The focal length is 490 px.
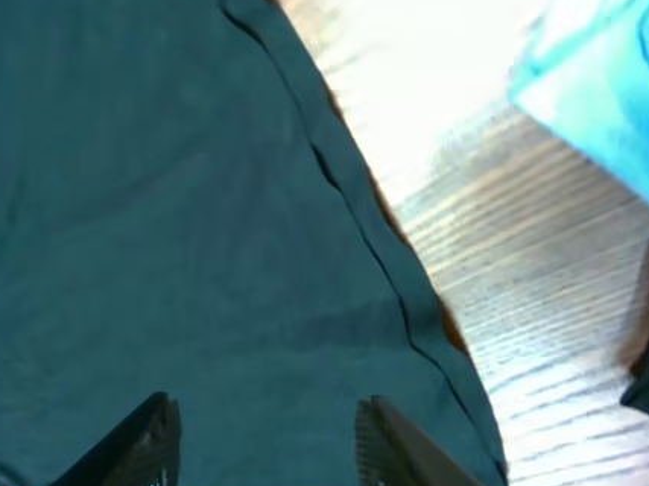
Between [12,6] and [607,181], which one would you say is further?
[12,6]

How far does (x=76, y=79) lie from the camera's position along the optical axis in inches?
10.01

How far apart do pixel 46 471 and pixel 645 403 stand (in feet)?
1.42

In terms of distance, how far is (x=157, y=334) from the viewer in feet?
0.97

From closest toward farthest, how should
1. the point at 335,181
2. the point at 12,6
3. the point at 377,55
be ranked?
1. the point at 377,55
2. the point at 335,181
3. the point at 12,6

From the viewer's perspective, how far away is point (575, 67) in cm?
17.3

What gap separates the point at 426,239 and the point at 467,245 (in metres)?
0.02

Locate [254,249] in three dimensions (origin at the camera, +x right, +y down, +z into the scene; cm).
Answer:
(-3.6, 0.4, 25.1)

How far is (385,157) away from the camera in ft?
0.70

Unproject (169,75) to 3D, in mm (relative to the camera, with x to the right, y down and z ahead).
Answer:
(-76, -83, 235)

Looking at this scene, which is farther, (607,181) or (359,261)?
(359,261)

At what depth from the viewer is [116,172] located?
266 mm

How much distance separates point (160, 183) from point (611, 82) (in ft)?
0.66

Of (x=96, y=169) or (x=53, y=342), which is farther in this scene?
(x=53, y=342)

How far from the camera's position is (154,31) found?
230 millimetres

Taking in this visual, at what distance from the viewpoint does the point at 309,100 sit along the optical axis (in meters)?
0.22

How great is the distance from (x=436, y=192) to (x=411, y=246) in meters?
0.03

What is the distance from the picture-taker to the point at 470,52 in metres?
0.19

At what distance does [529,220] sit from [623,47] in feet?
0.22

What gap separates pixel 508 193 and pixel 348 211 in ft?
0.22

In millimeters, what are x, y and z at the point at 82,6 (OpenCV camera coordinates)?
(-124, -122, 238)

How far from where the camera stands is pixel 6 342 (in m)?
0.36

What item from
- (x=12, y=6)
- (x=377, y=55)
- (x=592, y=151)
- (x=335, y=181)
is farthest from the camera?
(x=12, y=6)
